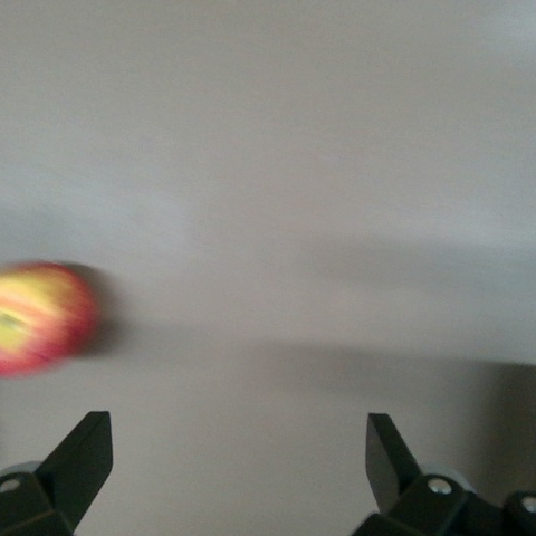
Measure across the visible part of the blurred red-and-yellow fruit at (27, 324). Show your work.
Real size: about 6.3 cm
Edges: (13, 268), (38, 368)
Apparent size = sqrt((38 - 13)^2 + (368 - 268)^2) = 103 px
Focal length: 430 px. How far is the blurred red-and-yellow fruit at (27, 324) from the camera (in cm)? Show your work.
Depth = focal length * real size / apparent size = 430 * 6.3 / 103 = 26.3 cm
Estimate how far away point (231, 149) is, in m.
0.304
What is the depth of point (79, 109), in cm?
30.3
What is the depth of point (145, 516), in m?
0.326
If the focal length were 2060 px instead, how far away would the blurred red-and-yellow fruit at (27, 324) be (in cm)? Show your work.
Depth = focal length * real size / apparent size = 2060 * 6.3 / 103 = 126.0 cm
